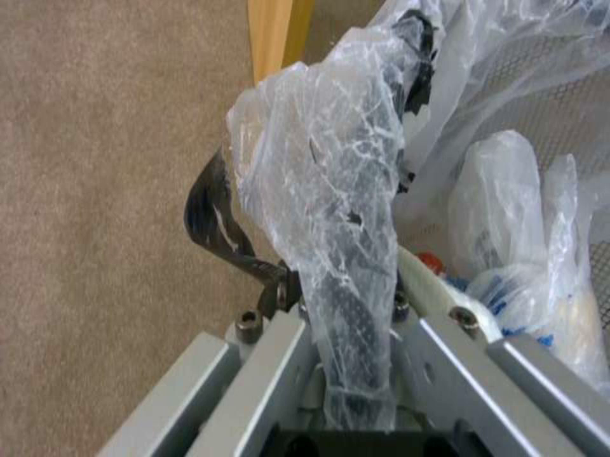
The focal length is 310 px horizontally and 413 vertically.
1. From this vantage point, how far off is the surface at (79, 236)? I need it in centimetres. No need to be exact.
46 cm
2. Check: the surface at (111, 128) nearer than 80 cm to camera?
yes
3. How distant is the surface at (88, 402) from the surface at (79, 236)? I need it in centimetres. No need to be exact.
18 cm
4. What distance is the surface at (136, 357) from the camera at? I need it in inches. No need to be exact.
17 in
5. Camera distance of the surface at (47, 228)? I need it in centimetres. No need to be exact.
45 cm
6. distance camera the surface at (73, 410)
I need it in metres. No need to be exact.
0.39 m
